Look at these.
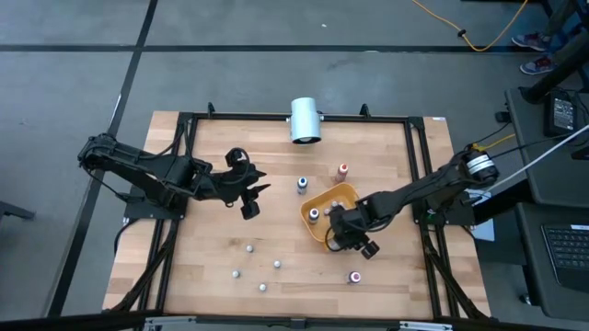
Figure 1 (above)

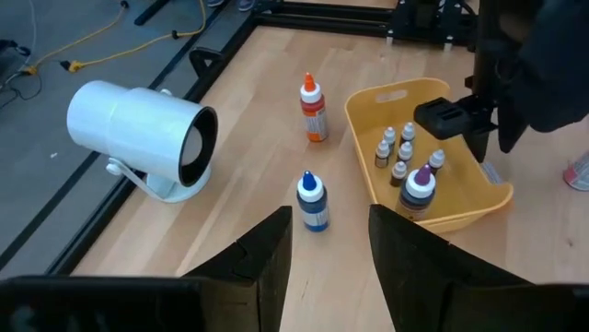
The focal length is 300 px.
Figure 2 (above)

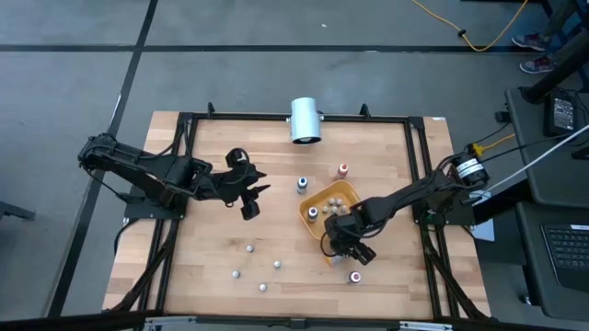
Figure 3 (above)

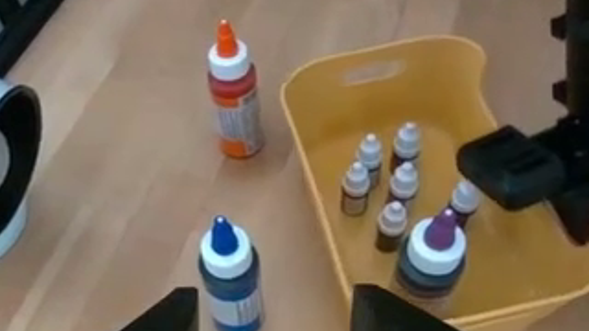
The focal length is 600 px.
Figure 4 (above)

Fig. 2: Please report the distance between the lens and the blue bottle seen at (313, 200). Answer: Relative to the camera, the blue bottle seen at (313, 200) sits at a depth of 12.8 in.
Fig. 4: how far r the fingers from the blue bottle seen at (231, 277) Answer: The gap between the jaw tips and the blue bottle seen at (231, 277) is about 8.5 in.
